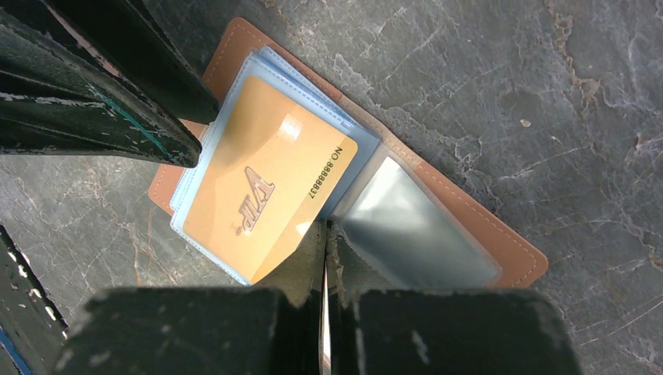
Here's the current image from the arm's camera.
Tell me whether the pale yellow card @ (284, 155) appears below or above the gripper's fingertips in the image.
The pale yellow card @ (284, 155) appears above the gripper's fingertips in the image.
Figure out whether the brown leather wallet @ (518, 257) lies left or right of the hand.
From what I can see, right.
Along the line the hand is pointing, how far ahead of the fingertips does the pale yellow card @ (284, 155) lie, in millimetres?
18 mm from the fingertips.
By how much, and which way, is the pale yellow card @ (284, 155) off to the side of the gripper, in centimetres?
That's 1.7 cm to the left.
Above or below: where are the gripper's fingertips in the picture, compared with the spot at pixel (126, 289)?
The gripper's fingertips appear above the spot at pixel (126, 289) in the picture.
